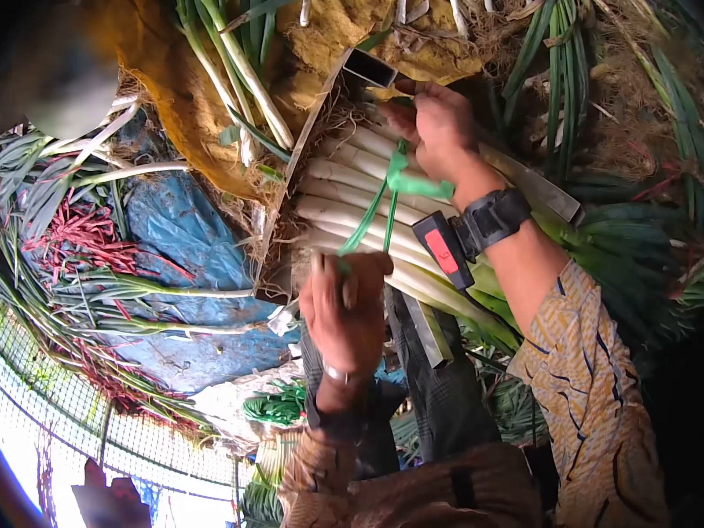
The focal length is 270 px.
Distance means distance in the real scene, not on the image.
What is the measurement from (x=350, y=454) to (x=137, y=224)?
698mm

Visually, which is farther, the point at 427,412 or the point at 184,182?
the point at 184,182

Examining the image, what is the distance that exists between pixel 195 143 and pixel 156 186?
0.147 meters

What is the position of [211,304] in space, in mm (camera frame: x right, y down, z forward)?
(-426, 124, 736)

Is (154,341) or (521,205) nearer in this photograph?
(521,205)

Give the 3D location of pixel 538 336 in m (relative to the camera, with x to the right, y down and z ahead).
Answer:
(0.133, 0.054, 0.157)

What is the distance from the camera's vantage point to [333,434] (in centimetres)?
22.4

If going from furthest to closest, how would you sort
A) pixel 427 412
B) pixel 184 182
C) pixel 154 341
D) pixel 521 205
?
1. pixel 154 341
2. pixel 184 182
3. pixel 427 412
4. pixel 521 205

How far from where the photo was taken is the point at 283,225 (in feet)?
0.807

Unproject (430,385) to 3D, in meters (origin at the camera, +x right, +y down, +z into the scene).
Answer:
(0.143, 0.227, 0.455)

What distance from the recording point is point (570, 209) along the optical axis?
20.7 cm

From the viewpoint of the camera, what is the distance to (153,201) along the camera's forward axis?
514 mm

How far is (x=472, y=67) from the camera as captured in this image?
43.2 centimetres

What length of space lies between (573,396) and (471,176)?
18.1cm

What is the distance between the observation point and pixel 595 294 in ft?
0.424

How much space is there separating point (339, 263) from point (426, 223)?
79 mm

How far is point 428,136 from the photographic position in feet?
0.669

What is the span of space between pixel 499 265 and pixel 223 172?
1.840ft

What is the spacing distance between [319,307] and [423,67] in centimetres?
52.7

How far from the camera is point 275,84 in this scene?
17.07 inches

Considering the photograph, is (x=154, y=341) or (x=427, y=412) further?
(x=154, y=341)

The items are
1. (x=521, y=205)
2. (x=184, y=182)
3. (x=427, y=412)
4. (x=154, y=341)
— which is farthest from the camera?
(x=154, y=341)

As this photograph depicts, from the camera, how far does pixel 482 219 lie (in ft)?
0.592
